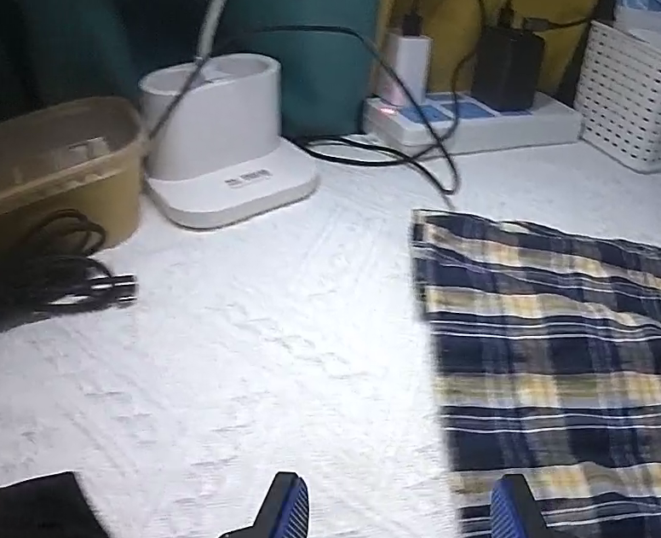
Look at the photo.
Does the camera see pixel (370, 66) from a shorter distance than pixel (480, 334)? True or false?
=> False
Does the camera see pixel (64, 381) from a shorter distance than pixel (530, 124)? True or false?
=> True
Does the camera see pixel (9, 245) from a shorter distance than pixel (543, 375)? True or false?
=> False
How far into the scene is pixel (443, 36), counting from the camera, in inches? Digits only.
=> 15.4
